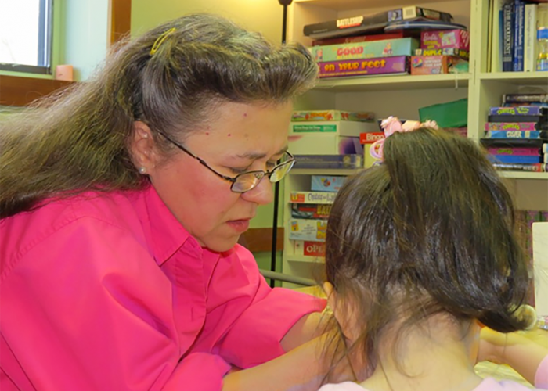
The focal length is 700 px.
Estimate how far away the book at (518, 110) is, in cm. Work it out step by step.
Endpoints: (489, 110), (547, 110)
Physical span ~ 19.6 cm
Span in pixels = 547 - 489 = 58 px
Depth = focal length * physical span / span in pixels = 700 * 19.6 / 58 = 236.6 cm
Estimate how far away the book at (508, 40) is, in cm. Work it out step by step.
Endpoints: (508, 2), (508, 71)
Physical span ~ 23.5 cm
Span in pixels = 71 - 2 = 69 px
Depth = focal length * physical span / span in pixels = 700 * 23.5 / 69 = 238.4 cm
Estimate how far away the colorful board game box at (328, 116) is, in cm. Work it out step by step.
Endpoints: (292, 115), (375, 116)
Physical span ~ 32.5 cm
Span in pixels = sqrt((375 - 292)**2 + (116 - 115)**2) = 83 px
Depth = focal length * physical span / span in pixels = 700 * 32.5 / 83 = 274.1 cm
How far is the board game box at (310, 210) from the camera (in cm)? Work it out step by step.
Endpoints: (290, 210), (329, 212)
Physical span ~ 15.7 cm
Span in pixels = sqrt((329 - 290)**2 + (212 - 210)**2) = 39 px
Depth = focal length * physical span / span in pixels = 700 * 15.7 / 39 = 281.8 cm
